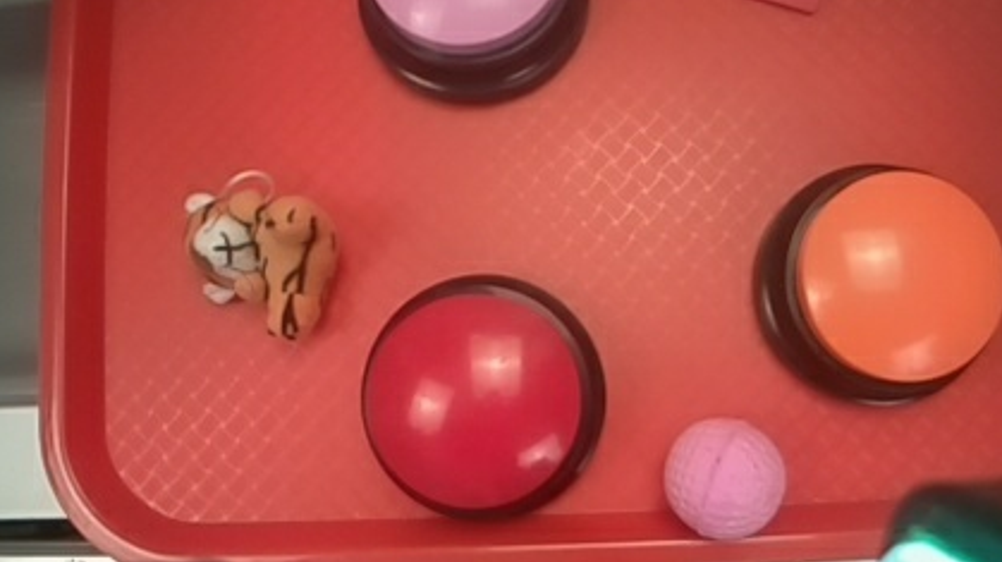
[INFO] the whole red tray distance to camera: 0.304 metres
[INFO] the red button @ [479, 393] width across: 0.082 metres
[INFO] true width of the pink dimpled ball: 0.041 metres
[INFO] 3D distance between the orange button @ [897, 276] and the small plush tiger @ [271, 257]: 0.212 metres
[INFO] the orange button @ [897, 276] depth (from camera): 0.261 metres
